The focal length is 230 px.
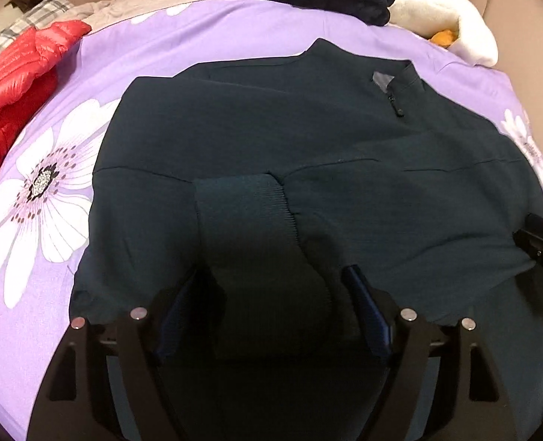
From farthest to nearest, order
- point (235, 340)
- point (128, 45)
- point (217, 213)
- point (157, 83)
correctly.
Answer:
point (128, 45) → point (157, 83) → point (217, 213) → point (235, 340)

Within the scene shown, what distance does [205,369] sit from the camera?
0.284ft

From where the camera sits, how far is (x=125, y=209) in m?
0.113

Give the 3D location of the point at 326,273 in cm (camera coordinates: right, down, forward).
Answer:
(2.7, 2.6, 11.1)

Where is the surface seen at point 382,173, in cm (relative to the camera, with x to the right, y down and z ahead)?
(7.4, -3.1, 13.7)

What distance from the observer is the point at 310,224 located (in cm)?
12.0

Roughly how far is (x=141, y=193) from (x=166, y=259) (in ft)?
0.142

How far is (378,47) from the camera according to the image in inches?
11.74

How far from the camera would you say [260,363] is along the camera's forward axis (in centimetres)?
9.0

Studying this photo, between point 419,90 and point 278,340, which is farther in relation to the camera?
point 419,90

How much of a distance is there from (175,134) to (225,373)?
0.140 meters

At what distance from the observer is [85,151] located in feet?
0.549

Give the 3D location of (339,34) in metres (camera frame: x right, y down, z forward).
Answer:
(0.119, -0.323, 0.289)

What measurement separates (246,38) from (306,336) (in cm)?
39.0

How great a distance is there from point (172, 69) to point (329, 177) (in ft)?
0.889

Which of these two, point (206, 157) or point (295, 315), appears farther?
point (206, 157)

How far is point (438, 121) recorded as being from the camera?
0.202 meters

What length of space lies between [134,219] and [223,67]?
188mm

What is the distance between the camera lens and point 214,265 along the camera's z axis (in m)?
0.107

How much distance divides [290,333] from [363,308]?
35mm

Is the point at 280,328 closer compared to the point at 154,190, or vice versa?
the point at 280,328

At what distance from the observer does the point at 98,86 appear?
21.9cm

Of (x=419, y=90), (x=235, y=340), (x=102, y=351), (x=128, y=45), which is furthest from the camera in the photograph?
(x=128, y=45)
